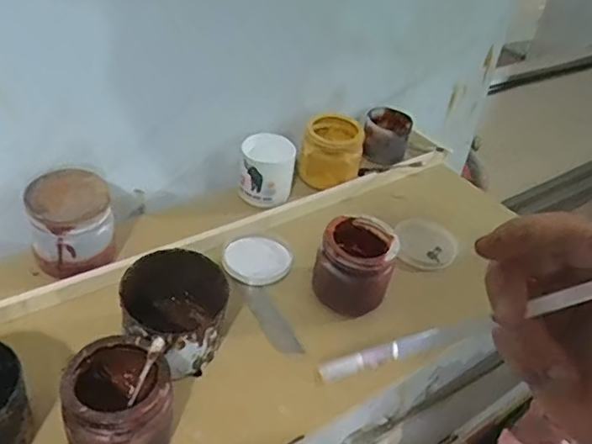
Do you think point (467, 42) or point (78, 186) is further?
point (467, 42)

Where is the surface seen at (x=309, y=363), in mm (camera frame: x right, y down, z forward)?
(9, 95, 378)

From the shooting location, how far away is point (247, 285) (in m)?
0.426

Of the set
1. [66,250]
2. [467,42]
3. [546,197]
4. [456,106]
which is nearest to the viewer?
[66,250]

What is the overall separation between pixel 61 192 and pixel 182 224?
0.391ft

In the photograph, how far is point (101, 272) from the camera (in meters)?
0.398

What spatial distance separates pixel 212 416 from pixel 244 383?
0.032m

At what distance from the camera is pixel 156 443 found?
303 millimetres

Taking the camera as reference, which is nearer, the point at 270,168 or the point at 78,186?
the point at 78,186

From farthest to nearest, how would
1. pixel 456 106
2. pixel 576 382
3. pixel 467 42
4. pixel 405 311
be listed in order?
pixel 456 106
pixel 467 42
pixel 405 311
pixel 576 382

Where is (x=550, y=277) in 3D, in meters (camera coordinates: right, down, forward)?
(0.125, 0.027, 0.276)

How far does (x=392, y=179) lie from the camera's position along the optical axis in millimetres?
543

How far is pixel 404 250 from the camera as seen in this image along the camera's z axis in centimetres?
46.6

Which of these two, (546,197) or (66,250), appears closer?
(66,250)

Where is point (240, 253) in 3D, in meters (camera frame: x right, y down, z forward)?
(-0.044, 0.025, 0.442)

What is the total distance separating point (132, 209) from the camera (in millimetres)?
468

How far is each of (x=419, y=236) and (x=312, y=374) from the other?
171mm

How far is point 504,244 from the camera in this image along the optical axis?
10.22 inches

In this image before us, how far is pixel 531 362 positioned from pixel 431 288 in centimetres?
17.0

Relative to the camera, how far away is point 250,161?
468 millimetres

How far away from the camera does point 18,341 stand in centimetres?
36.0

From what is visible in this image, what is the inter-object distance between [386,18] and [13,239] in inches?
14.42

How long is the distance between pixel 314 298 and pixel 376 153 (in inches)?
8.36
